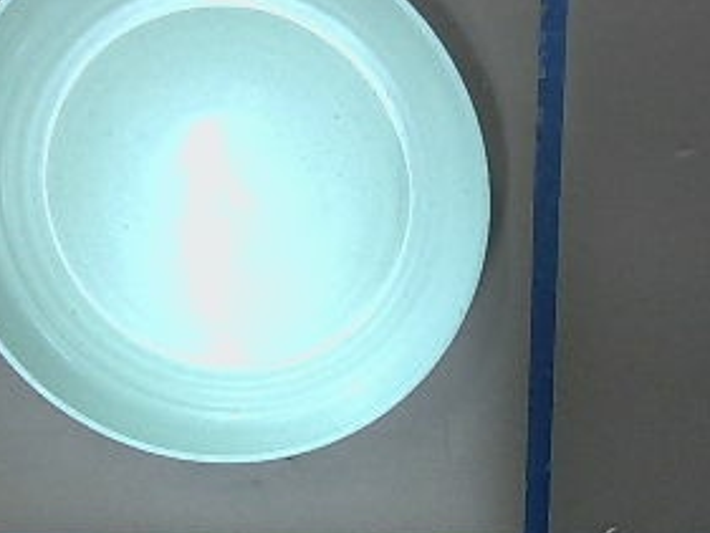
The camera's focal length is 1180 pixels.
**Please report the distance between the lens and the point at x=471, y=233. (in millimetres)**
432 mm.

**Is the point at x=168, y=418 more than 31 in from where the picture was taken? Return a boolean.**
False

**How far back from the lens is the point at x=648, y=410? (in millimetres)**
461 mm.

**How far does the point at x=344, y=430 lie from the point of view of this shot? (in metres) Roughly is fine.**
0.45 m.

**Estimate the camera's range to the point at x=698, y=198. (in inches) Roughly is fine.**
17 in.

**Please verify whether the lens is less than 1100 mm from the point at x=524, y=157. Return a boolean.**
True

